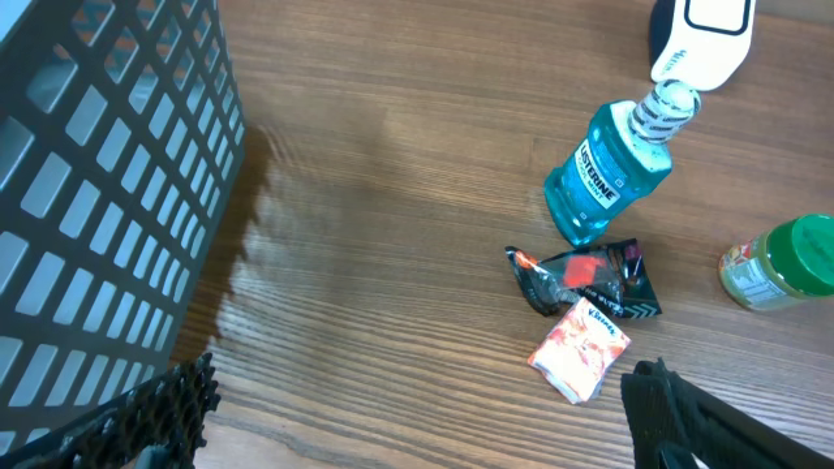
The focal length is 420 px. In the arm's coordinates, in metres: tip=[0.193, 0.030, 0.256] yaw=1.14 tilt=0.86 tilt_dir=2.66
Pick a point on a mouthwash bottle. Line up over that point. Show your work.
Mouthwash bottle: pixel (618, 164)
Where the gripper would land: (393, 407)
Offset right in the image ~ 0.160 m
Offset up in the image ~ 0.169 m
Image right, in the arm's axes = (cos(yaw), sin(yaw)) = (cos(1.14), sin(1.14)) = (0.418, 0.909)
Image up, in the arm's axes = (-sin(yaw), cos(yaw)) = (-0.909, 0.418)
Move = offset right * image right + offset up * image up = 0.160 * (0.418, 0.909) + 0.169 * (-0.909, 0.418) = (-0.087, 0.216) m
New position = tip + move = (0.193, 0.030) + (-0.087, 0.216) = (0.106, 0.246) m
Distance to move = sqrt((-0.087)**2 + 0.216**2) = 0.233 m
Lined up to begin with (within 0.02 m)? 0.233 >= 0.02, so no
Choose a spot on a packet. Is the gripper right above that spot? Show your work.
Packet: pixel (587, 343)
Where the gripper would land: (393, 407)
Offset right in the image ~ 0.157 m
Offset up in the image ~ 0.051 m
Image right, in the arm's axes = (cos(yaw), sin(yaw)) = (cos(1.14), sin(1.14)) = (0.418, 0.909)
Image up, in the arm's axes = (-sin(yaw), cos(yaw)) = (-0.909, 0.418)
Move = offset right * image right + offset up * image up = 0.157 * (0.418, 0.909) + 0.051 * (-0.909, 0.418) = (0.019, 0.164) m
New position = tip + move = (0.193, 0.030) + (0.019, 0.164) = (0.212, 0.194) m
Distance to move = sqrt(0.019**2 + 0.164**2) = 0.165 m
Lined up (within 0.02 m)? 0.165 >= 0.02, so no
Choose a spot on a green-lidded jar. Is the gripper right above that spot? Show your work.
Green-lidded jar: pixel (774, 267)
Where the gripper would land: (393, 407)
Offset right in the image ~ 0.317 m
Offset up in the image ~ 0.113 m
Image right, in the arm's axes = (cos(yaw), sin(yaw)) = (cos(1.14), sin(1.14)) = (0.418, 0.909)
Image up, in the arm's axes = (-sin(yaw), cos(yaw)) = (-0.909, 0.418)
Move = offset right * image right + offset up * image up = 0.317 * (0.418, 0.909) + 0.113 * (-0.909, 0.418) = (0.030, 0.335) m
New position = tip + move = (0.193, 0.030) + (0.030, 0.335) = (0.223, 0.365) m
Distance to move = sqrt(0.030**2 + 0.335**2) = 0.336 m
Lined up (within 0.02 m)? 0.336 >= 0.02, so no
